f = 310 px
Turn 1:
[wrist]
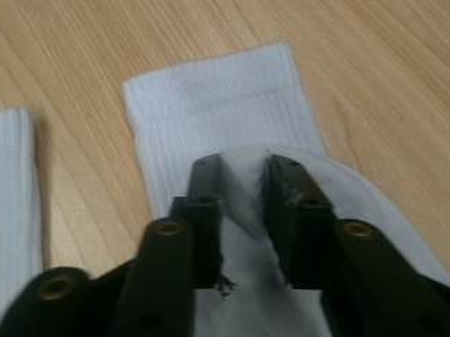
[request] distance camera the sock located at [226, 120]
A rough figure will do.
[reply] Around 0.12 metres
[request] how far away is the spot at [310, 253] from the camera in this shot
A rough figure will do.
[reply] Around 0.07 metres
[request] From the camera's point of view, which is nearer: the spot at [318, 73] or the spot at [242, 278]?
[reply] The spot at [242, 278]
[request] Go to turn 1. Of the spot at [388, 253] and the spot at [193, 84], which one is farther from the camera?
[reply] The spot at [193, 84]
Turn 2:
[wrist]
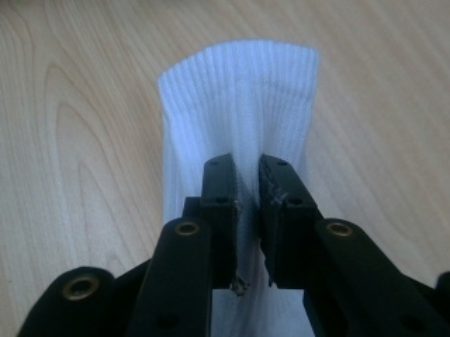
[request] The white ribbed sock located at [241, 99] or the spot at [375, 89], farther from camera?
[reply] The spot at [375, 89]
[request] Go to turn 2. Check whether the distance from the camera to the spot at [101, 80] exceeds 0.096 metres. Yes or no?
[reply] Yes
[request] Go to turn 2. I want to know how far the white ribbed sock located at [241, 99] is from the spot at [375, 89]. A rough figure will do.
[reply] Around 0.09 metres
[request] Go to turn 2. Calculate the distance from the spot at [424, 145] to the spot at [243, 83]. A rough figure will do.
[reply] Around 0.11 metres
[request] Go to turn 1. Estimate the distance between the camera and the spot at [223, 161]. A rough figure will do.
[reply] Around 0.10 metres
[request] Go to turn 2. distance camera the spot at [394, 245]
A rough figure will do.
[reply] Around 0.15 metres
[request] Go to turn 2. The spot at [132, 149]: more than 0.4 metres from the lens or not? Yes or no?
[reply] No
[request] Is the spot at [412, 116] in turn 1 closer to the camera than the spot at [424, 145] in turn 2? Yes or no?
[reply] Yes
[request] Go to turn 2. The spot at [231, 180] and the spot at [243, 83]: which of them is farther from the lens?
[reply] The spot at [243, 83]
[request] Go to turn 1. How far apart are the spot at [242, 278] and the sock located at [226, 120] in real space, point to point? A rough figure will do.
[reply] Around 0.06 metres
